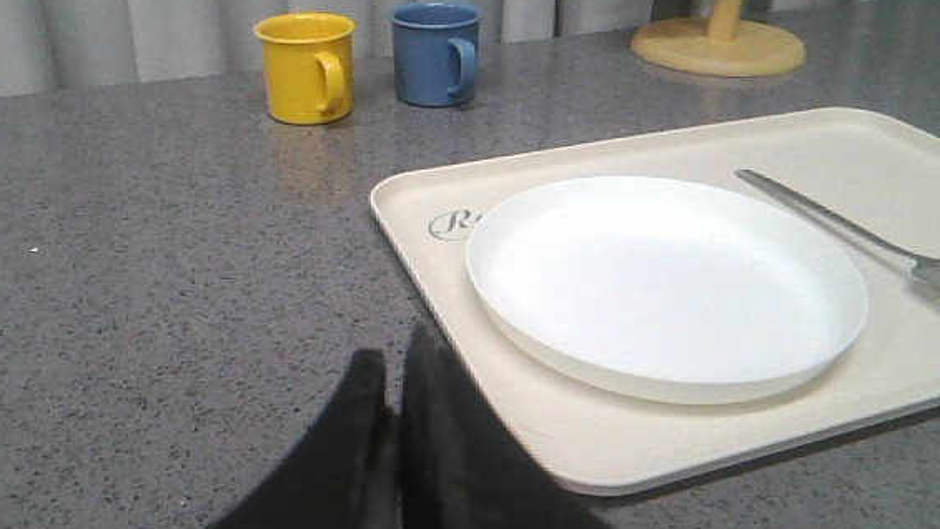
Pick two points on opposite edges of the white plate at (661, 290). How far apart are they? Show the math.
Physical size: about 17.7 cm
Opposite edges: (467, 259), (863, 320)
Apparent size = sqrt((863 - 467)^2 + (320 - 259)^2) = 401 px
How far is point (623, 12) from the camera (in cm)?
83.4
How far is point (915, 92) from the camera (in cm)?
65.6
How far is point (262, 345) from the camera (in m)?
0.38
